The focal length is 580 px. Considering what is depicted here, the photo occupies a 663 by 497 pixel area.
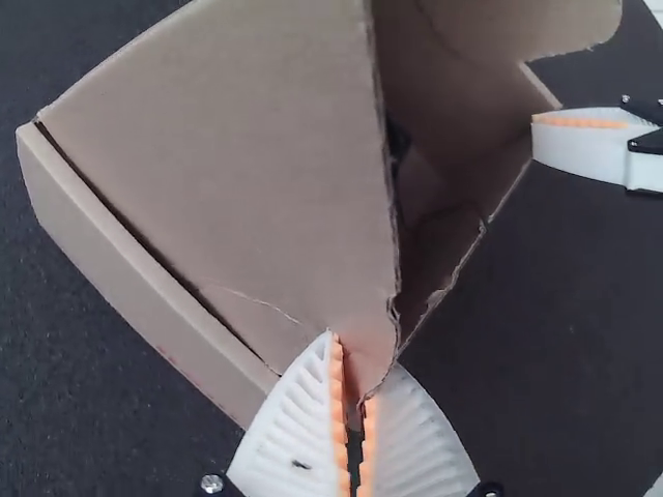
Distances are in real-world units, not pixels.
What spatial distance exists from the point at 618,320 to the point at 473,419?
134 mm

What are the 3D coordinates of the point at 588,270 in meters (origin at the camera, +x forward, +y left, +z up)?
(0.331, -0.144, -0.007)

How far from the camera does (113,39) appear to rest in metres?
0.24

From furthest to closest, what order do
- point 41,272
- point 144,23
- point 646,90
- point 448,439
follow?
point 646,90 → point 144,23 → point 41,272 → point 448,439

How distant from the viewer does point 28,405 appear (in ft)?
0.60

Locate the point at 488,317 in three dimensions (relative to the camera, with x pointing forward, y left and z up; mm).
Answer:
(288, -68, -30)

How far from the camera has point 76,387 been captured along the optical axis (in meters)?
0.20

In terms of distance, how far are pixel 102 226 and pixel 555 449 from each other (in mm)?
252

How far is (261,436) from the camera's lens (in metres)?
0.11

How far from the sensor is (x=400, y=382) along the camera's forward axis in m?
0.13

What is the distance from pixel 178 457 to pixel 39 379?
6.5 centimetres

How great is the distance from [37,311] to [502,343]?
0.23 metres

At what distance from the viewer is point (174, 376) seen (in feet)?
0.70

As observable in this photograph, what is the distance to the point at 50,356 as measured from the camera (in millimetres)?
195

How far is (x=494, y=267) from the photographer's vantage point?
299 mm

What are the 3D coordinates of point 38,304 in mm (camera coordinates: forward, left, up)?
(198, 130, -19)

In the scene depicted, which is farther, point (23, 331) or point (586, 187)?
point (586, 187)

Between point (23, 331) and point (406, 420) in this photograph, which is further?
point (23, 331)

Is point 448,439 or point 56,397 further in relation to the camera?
point 56,397

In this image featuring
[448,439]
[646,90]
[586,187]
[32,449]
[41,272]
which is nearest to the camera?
[448,439]

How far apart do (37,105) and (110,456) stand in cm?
16.1

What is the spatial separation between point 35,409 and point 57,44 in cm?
17.6

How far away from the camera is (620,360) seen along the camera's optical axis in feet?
1.05
